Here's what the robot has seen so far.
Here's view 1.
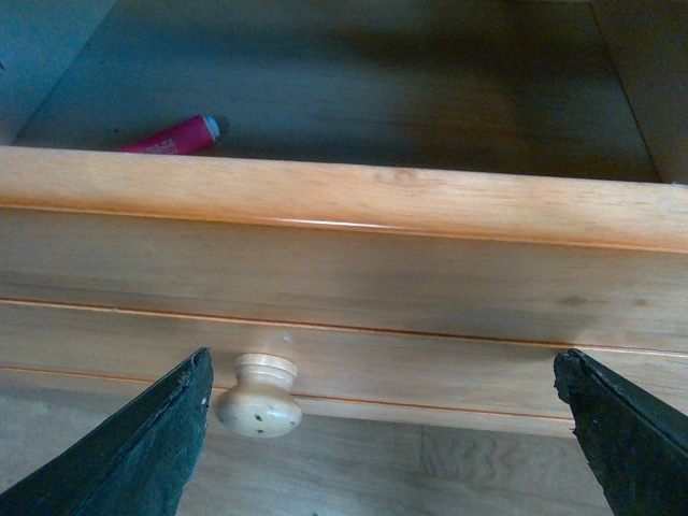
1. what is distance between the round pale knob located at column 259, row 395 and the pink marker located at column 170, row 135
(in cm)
The estimated distance from the pink marker located at column 170, row 135 to the round pale knob located at column 259, row 395 is 17.1 cm.
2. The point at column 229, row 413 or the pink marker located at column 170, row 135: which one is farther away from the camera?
Out of the point at column 229, row 413 and the pink marker located at column 170, row 135, the one further from the camera is the pink marker located at column 170, row 135.
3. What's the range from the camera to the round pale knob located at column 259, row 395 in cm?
The photo places the round pale knob located at column 259, row 395 at a depth of 10.3 cm.
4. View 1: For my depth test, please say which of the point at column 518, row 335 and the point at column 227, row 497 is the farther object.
Measured from the camera, the farther of the point at column 518, row 335 and the point at column 227, row 497 is the point at column 227, row 497.
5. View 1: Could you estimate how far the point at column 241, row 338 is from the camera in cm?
Along the camera's viewing axis, the point at column 241, row 338 is 10.5 cm out.
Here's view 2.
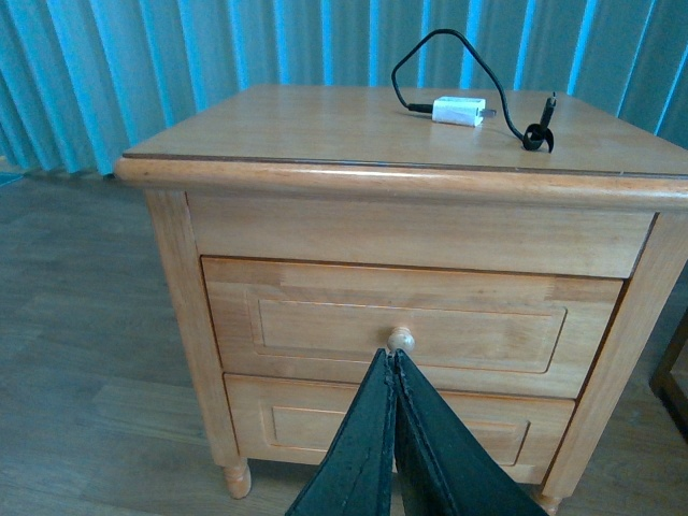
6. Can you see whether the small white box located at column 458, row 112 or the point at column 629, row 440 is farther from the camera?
Checking the small white box located at column 458, row 112 against the point at column 629, row 440, the farther from the camera turns out to be the point at column 629, row 440.
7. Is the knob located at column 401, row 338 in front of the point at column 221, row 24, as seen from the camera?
yep
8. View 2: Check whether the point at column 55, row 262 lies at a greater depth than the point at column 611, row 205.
yep
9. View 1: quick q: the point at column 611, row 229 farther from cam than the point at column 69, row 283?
nope
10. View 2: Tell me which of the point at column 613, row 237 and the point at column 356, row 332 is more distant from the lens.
Of the point at column 613, row 237 and the point at column 356, row 332, the camera is farther from the point at column 356, row 332.
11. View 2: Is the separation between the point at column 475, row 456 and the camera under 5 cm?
nope
